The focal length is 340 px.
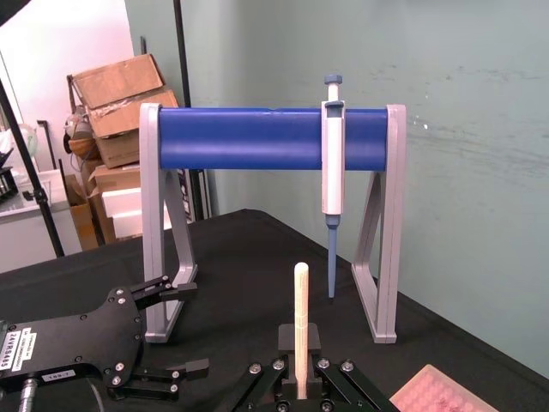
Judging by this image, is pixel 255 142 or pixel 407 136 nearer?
pixel 255 142

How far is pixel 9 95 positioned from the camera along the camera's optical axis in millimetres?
1931

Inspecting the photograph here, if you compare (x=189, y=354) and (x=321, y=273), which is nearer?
(x=189, y=354)

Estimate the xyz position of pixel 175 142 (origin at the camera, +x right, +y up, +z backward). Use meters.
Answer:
(-0.116, 0.078, -0.380)

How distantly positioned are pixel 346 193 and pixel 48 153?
79.95 inches

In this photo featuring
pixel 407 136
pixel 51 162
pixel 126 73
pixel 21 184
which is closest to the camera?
pixel 407 136

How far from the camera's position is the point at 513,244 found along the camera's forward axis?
61.5 centimetres

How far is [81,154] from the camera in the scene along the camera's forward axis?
183.0 cm

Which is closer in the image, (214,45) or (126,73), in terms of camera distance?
(214,45)

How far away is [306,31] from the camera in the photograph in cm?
90.6

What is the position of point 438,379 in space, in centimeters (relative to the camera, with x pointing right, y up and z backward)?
(14.5, -15.2, -30.1)

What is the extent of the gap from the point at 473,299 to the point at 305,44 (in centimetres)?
75.4

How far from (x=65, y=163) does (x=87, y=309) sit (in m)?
2.091

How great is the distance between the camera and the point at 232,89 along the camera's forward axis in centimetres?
129.8

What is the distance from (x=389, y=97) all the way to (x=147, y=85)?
121.9cm

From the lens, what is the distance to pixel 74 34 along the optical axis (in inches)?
79.47

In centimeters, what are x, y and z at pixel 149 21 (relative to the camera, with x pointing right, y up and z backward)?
(-71.2, 105.4, -186.1)

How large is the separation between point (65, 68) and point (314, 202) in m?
1.922

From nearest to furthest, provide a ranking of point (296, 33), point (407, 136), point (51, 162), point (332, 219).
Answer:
1. point (332, 219)
2. point (407, 136)
3. point (296, 33)
4. point (51, 162)

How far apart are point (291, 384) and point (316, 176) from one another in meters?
0.917

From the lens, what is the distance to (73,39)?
2024 mm

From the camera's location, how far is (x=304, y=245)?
2.106 ft

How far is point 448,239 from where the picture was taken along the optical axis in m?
0.719
